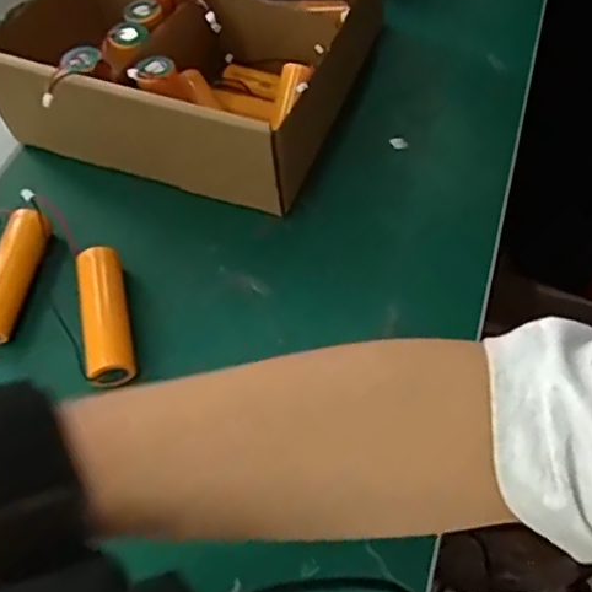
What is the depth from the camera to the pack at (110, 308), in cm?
35.2
